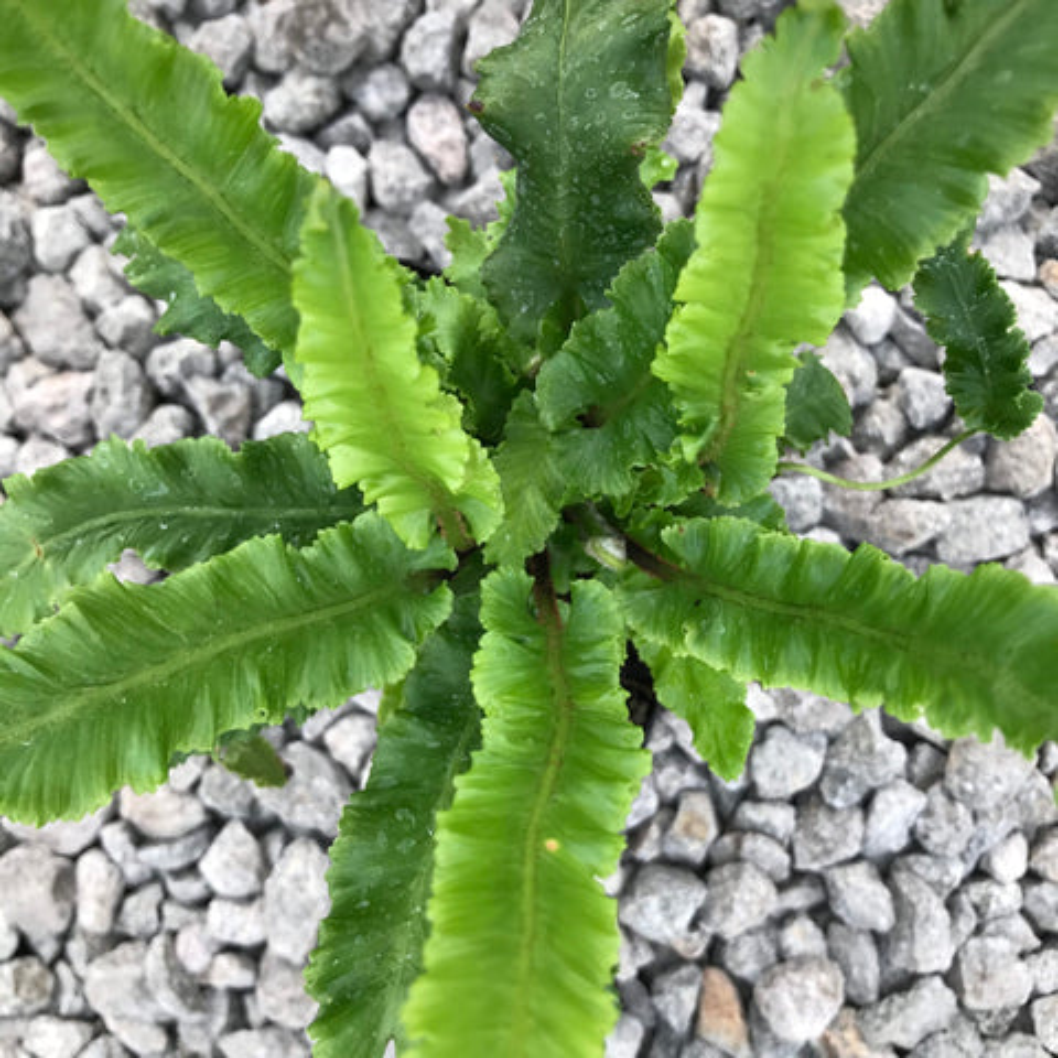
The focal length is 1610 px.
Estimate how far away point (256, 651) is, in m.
0.292
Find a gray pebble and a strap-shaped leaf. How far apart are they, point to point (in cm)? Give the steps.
Gray pebble: pixel (296, 900), depth ≈ 39.6 cm
Strap-shaped leaf: pixel (382, 389), depth ≈ 27.0 cm
Difference across the image ≈ 12.0 cm
Depth difference = 39.6 - 27.0 = 12.6 cm
Total distance = sqrt(difference across the image^2 + depth difference^2) = sqrt(12.0^2 + 12.6^2) = 17.4 cm
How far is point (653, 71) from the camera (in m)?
0.313
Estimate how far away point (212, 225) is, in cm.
28.5
